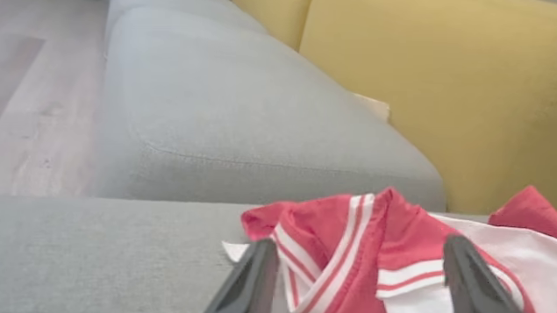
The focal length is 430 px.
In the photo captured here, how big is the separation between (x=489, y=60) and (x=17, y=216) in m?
0.75

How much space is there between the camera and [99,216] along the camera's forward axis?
1.176 ft

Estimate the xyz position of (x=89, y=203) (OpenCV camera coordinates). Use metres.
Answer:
(-0.152, 0.040, 0.378)

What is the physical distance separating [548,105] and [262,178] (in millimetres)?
485

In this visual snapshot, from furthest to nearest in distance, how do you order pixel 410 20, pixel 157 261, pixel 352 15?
1. pixel 352 15
2. pixel 410 20
3. pixel 157 261

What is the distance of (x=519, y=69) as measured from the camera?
70.1 centimetres

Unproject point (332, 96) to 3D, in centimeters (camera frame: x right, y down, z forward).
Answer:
(12.1, -13.4, 97.9)

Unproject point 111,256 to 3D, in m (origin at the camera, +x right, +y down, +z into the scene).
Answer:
(-0.111, 0.068, 0.305)

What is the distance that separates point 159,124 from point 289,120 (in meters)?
0.20

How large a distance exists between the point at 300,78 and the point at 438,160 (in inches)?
15.00

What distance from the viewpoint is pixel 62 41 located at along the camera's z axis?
2177 millimetres

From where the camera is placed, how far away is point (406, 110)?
0.98 meters

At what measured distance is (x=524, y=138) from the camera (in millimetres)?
688

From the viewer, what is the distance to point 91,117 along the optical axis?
1452 mm

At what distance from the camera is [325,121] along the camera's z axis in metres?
0.78

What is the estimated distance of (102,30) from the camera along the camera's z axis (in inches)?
100.90

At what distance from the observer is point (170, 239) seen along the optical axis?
1.107 feet

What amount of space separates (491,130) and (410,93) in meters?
0.27

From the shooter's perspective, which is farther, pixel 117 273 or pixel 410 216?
pixel 117 273

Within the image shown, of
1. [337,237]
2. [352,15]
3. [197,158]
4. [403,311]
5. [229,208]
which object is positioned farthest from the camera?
[352,15]

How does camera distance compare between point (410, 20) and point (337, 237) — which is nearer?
point (337, 237)

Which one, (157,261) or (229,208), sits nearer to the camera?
(157,261)

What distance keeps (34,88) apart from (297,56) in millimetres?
880
